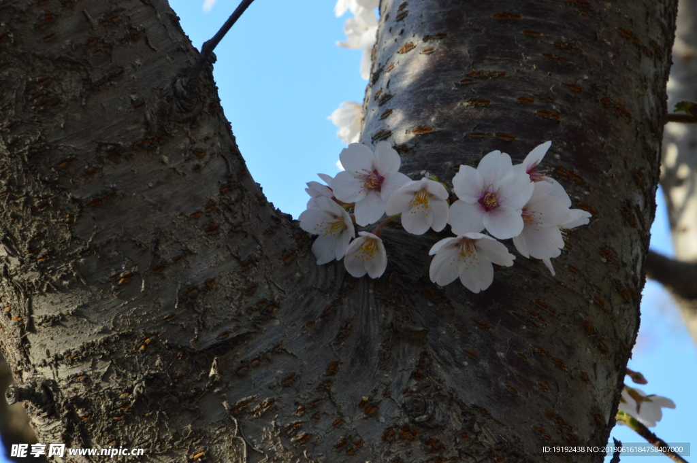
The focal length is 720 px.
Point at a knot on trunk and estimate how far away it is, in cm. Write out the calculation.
Position in the image: (427, 411)
Opposite edges: (403, 404), (448, 419)
Size in the image = √((448 − 403)² + (419 − 404)²) = 47 px
Physical size ≈ 1.7 cm
Depth = focal length × physical size / size in the image = 720 × 1.7 / 47 = 26.0 cm
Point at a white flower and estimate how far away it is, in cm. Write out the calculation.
Position in the image: (546, 224)
Opposite edges: (535, 258), (558, 183)
Size in the image = √((558 − 535)² + (258 − 183)²) = 78 px
Physical size ≈ 3.1 cm
Depth = focal length × physical size / size in the image = 720 × 3.1 / 78 = 28.6 cm
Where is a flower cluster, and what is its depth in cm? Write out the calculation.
Position in the image: (433, 210)
Opposite edges: (303, 212), (588, 216)
Size in the image = √((588 − 303)² + (216 − 212)²) = 285 px
Physical size ≈ 11.3 cm
Depth = focal length × physical size / size in the image = 720 × 11.3 / 285 = 28.5 cm
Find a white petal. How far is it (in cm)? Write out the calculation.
Position in the image: (546, 207)
Opposite edges: (538, 181), (551, 226)
Size in the image = √((551 − 538)² + (226 − 181)²) = 47 px
Physical size ≈ 1.8 cm
Depth = focal length × physical size / size in the image = 720 × 1.8 / 47 = 27.6 cm
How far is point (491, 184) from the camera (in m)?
0.284
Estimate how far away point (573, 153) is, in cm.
32.5
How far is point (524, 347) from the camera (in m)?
0.285
